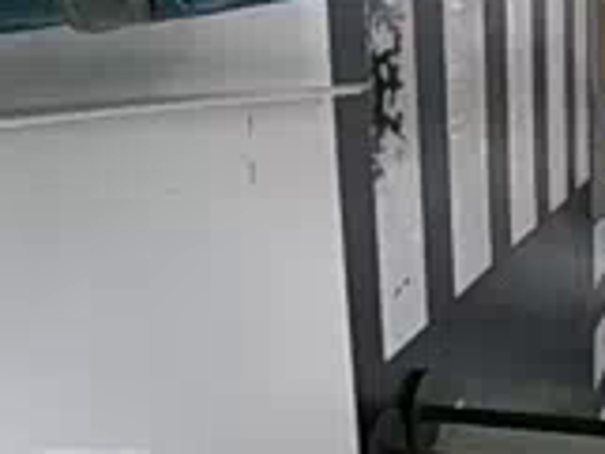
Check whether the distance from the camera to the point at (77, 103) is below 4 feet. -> yes
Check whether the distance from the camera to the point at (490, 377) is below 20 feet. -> yes
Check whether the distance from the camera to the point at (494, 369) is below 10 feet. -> no
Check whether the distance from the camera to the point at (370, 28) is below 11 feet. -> yes
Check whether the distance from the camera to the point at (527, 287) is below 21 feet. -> yes
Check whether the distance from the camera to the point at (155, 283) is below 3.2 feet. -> yes
